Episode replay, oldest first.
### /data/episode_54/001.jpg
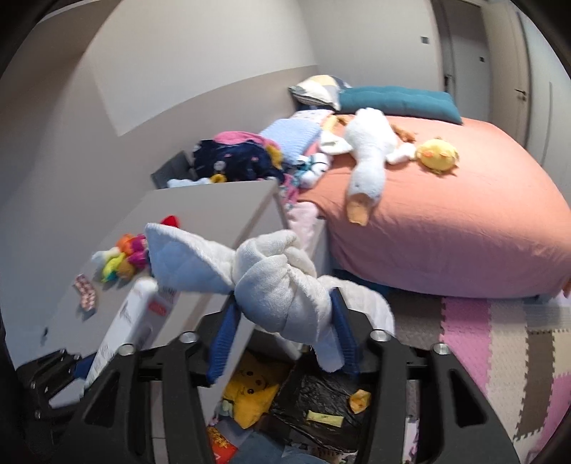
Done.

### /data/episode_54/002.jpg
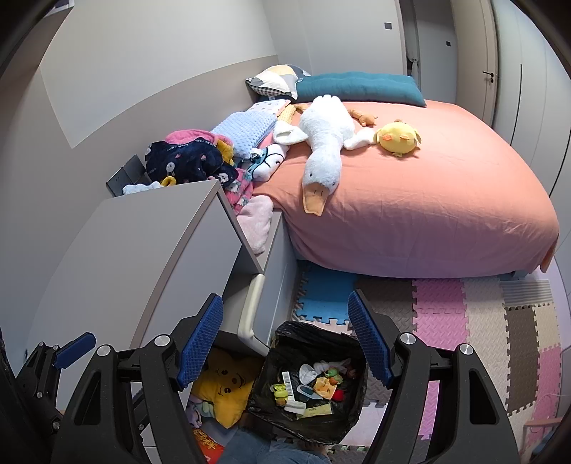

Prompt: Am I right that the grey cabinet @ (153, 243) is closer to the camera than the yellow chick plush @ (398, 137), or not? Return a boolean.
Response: true

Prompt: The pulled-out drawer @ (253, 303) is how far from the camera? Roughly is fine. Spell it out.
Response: five hundred sixty-three millimetres

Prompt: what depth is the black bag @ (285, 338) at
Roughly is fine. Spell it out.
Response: seven hundred thirteen millimetres

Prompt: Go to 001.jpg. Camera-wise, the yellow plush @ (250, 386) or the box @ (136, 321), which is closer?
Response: the box

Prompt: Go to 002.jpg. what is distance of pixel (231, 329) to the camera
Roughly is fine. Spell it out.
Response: five hundred twenty-eight millimetres

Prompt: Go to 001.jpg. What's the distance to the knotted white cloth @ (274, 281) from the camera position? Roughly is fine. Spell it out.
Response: one hundred four millimetres

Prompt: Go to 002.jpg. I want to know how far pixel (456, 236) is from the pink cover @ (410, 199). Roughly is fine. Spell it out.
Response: two hundred fifty-two millimetres

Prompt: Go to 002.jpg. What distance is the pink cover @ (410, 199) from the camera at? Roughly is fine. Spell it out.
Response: six hundred seventy-three millimetres

